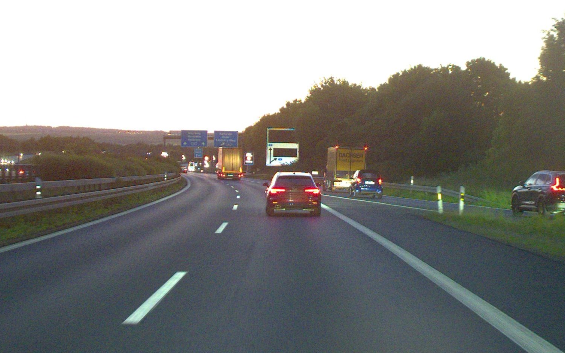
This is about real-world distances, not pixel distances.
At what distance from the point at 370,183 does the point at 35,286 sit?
53.4 metres

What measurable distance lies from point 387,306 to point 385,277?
12.6ft

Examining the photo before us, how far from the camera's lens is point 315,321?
42.0 feet

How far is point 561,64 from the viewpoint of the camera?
231 feet

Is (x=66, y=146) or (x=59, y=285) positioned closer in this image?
(x=59, y=285)

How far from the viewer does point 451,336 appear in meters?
11.6

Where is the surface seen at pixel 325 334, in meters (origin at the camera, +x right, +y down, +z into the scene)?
(0.39, 1.44, 11.75)

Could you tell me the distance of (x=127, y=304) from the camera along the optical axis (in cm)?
1447

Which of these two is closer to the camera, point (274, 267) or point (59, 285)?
point (59, 285)

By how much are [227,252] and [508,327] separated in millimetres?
11251

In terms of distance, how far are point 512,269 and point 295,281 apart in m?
3.77

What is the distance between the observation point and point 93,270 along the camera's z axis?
18.8 metres

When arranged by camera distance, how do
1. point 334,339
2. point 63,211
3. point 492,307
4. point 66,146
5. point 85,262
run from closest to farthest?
point 334,339
point 492,307
point 85,262
point 63,211
point 66,146

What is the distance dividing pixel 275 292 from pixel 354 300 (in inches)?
46.6

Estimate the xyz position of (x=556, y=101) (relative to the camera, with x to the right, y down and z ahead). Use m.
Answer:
(15.10, -4.14, 70.49)

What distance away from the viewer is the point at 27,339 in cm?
1147

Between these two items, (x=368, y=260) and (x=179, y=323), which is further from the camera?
(x=368, y=260)

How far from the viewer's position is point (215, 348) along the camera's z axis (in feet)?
35.7

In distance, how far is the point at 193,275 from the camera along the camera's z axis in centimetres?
1811

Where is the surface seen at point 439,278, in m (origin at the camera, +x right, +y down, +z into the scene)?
(2.19, 1.41, 17.77)

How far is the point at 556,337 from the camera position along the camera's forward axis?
11532 mm

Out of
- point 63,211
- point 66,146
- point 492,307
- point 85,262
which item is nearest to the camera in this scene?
point 492,307

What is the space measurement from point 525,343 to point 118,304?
5.12 m
